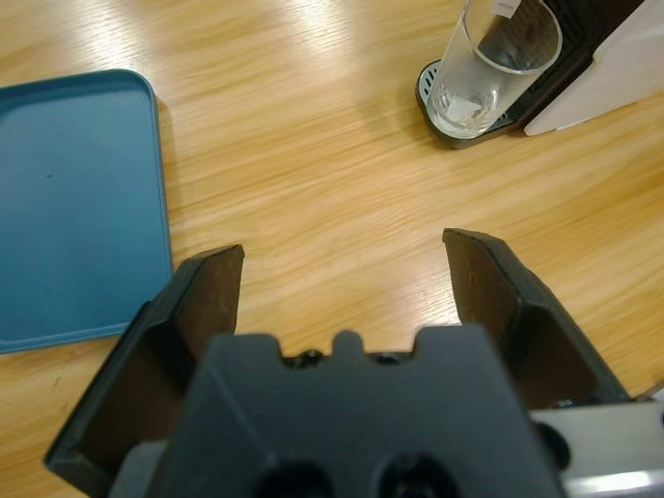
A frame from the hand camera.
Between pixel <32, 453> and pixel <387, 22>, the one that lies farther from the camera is pixel <387, 22>.
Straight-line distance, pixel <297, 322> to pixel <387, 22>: 0.324 m.
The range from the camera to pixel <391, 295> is 0.275 m.
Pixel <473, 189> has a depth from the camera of 0.299 m.
